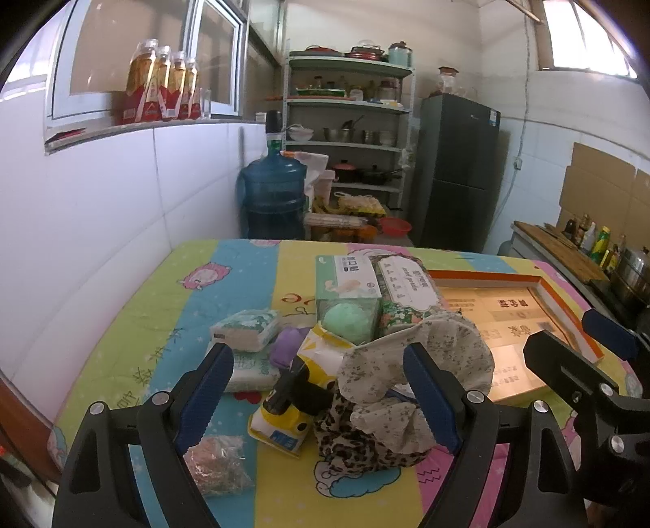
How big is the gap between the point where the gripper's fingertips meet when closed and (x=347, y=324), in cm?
7.4

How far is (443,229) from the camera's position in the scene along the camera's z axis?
1.923 m

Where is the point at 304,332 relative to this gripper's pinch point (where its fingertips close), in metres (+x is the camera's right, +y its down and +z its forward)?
(-0.016, 0.018, 0.108)

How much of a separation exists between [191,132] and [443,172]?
1.792m

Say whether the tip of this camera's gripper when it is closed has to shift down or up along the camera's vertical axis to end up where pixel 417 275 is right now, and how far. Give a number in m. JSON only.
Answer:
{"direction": "up", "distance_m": 0.038}

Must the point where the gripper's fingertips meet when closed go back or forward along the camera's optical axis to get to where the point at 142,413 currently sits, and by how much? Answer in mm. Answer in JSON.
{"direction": "back", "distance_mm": 75}

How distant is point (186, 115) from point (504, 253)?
1742 millimetres

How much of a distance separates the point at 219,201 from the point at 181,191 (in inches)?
9.87

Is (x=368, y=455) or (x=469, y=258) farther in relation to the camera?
(x=469, y=258)

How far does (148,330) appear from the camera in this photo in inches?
10.85

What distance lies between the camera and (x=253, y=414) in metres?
0.184

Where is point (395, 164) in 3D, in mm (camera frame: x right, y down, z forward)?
(677, -1035, 2053)

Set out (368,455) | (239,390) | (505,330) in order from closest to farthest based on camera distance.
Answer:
(368,455) < (239,390) < (505,330)

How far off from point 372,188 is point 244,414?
6.628 feet

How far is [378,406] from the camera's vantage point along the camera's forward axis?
139 millimetres

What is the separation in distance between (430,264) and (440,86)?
2152mm

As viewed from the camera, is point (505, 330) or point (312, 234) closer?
point (505, 330)

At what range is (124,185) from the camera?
0.307m

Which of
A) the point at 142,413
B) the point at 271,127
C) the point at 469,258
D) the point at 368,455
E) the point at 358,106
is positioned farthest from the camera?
the point at 358,106

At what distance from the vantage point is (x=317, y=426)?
0.170 m

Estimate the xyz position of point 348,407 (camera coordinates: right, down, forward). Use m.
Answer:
(0.020, 0.094, 0.165)

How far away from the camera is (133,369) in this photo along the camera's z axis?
22.0cm

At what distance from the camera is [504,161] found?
158.9 cm

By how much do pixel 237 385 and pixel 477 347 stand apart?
20.0cm

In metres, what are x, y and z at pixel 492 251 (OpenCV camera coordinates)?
(1.579, -0.245, 1.909)

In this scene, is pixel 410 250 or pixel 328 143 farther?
pixel 328 143

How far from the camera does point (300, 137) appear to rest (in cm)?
176.5
